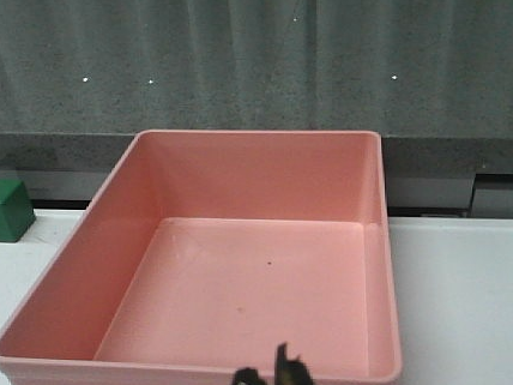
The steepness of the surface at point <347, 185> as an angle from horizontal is 89 degrees.
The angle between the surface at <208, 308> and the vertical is 89 degrees.
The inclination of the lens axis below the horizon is 31 degrees.
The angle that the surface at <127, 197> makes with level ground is 87 degrees.
